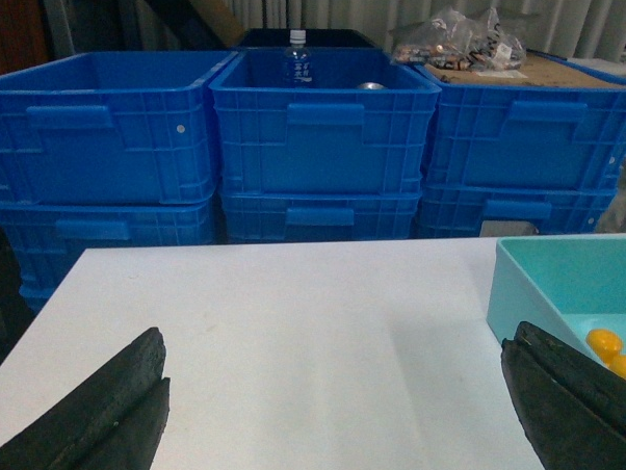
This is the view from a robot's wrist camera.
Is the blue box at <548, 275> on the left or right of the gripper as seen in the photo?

right

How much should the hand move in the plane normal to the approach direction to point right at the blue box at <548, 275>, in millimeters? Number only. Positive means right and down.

256, 193

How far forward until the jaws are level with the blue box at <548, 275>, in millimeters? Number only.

291

